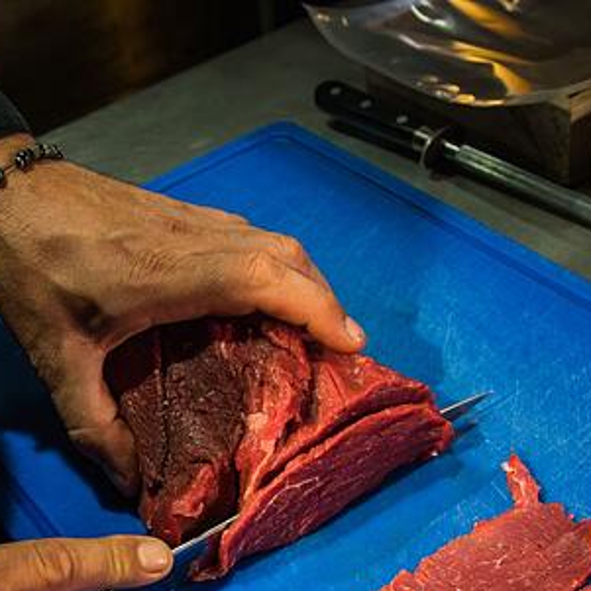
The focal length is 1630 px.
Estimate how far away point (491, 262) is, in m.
0.83
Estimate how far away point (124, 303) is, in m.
0.72
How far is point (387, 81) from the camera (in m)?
0.95
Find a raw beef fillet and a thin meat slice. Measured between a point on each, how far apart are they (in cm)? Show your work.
Raw beef fillet: at (262, 429), depth: about 71.6 cm
Thin meat slice: at (474, 582), depth: about 68.7 cm
Offset across the image: about 10.9 cm
Depth offset = 71.6 - 68.7 = 2.9 cm
Total distance = sqrt(offset across the image^2 + depth offset^2) = sqrt(10.9^2 + 2.9^2) = 11.3 cm
